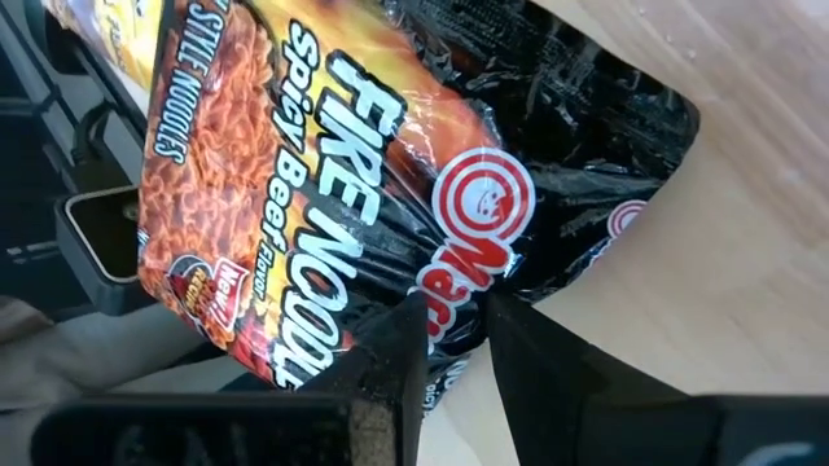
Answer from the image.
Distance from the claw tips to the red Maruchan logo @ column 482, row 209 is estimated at 2.8 centimeters.
